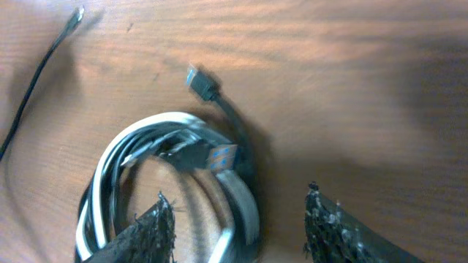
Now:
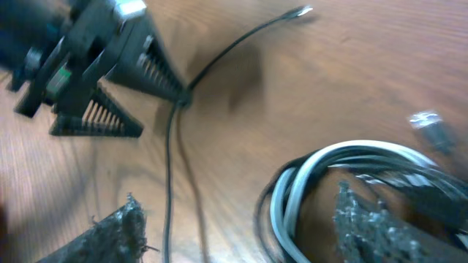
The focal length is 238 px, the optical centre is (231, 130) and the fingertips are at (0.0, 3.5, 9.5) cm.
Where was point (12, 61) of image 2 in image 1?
out of view
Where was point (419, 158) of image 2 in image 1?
[184, 118]
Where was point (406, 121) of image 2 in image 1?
[184, 83]
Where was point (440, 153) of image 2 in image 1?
[209, 100]
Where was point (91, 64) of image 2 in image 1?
out of view
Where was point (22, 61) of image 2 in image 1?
out of view
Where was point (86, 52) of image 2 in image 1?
out of view
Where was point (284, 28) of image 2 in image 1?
[78, 36]
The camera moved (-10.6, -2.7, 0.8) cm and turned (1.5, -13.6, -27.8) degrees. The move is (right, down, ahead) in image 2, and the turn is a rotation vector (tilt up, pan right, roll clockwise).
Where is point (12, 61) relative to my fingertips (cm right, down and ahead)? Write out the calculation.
Same point in image 1: out of view, so can't triangulate
Estimated depth: about 14.5 cm
Right of the camera: about -13.5 cm
Down from the camera: about -4.2 cm
From the fingertips = (right, down, depth) - fingertips = (-13.5, -4.2, 14.5) - (0.0, 3.5, 9.5) = (-13.5, -7.7, 5.0) cm
Between the fingers? no
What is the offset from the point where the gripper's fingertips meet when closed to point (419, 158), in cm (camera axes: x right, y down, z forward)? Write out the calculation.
Same point in image 1: (184, 118)
Lens distortion: small
Corrected for the turn = (184, 118) rotated by (-1.5, 13.6, 27.8) degrees = (248, 117)
Disparity in x = 248 - 419 = -171 px
Pixels from centre = 248 - 231 = 17 px
Depth = (focal length * move right - pixels from centre * move ahead) / disparity = (238 * (-10.6) - 17 * 0.8) / (-171) = (-2522.8 - 13.6) / (-171) = -2536.4 / (-171) = 14.8 cm
Right of the camera = (x - centre x) * depth / focal length = (419 - 231) * 14.8 / 238 = 11.7 cm
Down from the camera = (y - centre y) * depth / focal length = (158 - 130) * 14.8 / 238 = 1.7 cm
From the fingertips = (right, down, depth) - fingertips = (11.7, 1.7, 14.8) - (0.0, 3.5, 9.5) = (11.7, -1.8, 5.3) cm
Between the fingers? no
